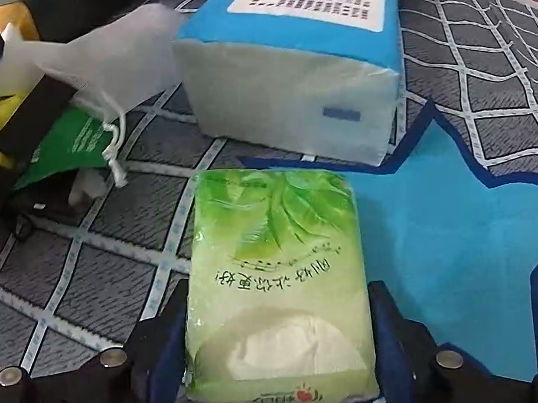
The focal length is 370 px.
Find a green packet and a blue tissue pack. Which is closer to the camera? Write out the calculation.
Green packet: pixel (279, 328), depth ~ 8.9 cm
Blue tissue pack: pixel (289, 59), depth ~ 12.4 cm
Compare the depths: 8.9 < 12.4
Answer: green packet
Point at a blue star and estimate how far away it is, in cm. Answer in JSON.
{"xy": [462, 242], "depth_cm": 13.0}
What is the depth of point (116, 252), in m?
0.135
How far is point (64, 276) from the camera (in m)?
0.129
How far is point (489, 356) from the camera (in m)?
0.103
